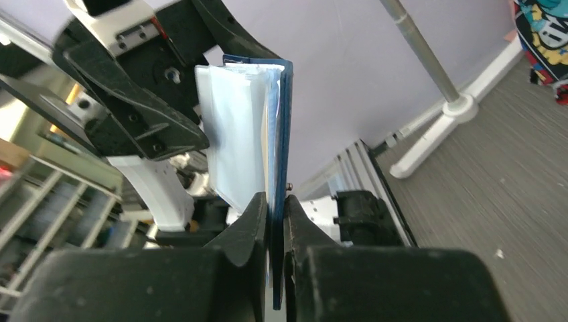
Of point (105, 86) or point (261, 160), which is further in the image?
point (105, 86)

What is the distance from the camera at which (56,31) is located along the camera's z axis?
55.9 centimetres

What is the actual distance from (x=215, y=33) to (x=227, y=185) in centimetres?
14.1

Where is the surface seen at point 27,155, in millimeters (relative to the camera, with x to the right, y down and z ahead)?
(-2932, -100, 3323)

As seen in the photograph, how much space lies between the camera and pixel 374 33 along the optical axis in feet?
2.000

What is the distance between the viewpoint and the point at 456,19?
1.974ft

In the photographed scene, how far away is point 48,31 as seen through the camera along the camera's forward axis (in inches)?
22.05

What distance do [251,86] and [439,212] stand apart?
1.568 ft

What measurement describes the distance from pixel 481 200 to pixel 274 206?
483mm

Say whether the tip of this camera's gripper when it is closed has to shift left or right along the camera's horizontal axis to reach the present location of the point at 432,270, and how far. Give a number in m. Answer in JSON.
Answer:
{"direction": "right", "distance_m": 0.020}

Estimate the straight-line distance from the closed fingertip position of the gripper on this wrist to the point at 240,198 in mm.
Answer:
48

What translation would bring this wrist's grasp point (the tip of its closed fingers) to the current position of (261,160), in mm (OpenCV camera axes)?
(-8, -20, 14)

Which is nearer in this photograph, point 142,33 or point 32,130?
point 142,33

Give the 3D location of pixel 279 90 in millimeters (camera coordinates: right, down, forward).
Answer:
(0, -24, 94)

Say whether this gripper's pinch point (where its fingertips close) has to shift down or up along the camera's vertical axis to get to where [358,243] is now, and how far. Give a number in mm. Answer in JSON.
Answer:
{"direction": "down", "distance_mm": 108}

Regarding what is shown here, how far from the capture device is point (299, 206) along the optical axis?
0.119m

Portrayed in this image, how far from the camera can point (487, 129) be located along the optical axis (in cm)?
51.6

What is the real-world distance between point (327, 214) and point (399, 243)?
0.507 feet

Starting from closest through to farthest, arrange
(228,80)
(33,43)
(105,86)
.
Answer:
(228,80) < (105,86) < (33,43)

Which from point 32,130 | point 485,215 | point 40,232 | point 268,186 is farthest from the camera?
point 32,130

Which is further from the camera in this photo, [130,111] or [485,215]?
[485,215]

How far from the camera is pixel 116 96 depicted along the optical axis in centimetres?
19.6

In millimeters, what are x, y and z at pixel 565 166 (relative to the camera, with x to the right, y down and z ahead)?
(400, 3, 402)

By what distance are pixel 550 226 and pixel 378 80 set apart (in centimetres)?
42.8

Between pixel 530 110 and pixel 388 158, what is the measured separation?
26.0 cm

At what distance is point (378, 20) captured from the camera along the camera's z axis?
59.3 centimetres

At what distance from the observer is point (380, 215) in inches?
21.29
